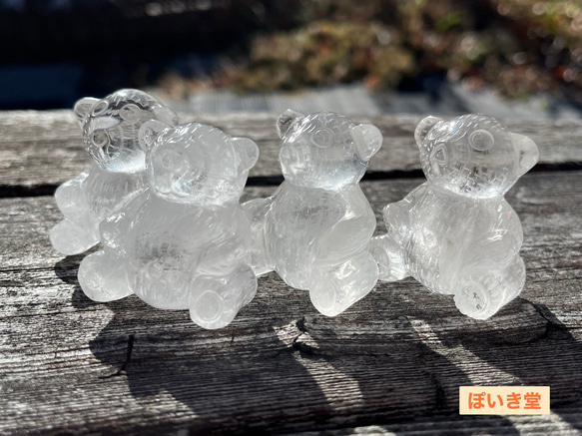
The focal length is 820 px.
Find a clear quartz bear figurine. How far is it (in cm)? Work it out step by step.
Position in the image: (181, 227)
Opposite edges: (159, 307), (213, 128)
Span in the image = √((213 − 159)² + (307 − 128)²) = 187 px
Real span ≈ 3.4 cm
Distance = focal length × real span ÷ span in the image = 820 × 3.4 ÷ 187 = 14.9 cm
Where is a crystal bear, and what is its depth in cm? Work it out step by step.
Position in the image: (318, 212)
Opposite edges: (316, 307), (322, 114)
Span in the image = √((322 − 316)² + (307 − 114)²) = 193 px
Real span ≈ 3.7 cm
Distance = focal length × real span ÷ span in the image = 820 × 3.7 ÷ 193 = 15.7 cm
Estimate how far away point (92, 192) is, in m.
0.168
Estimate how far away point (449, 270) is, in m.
0.157
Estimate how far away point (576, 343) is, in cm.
15.7
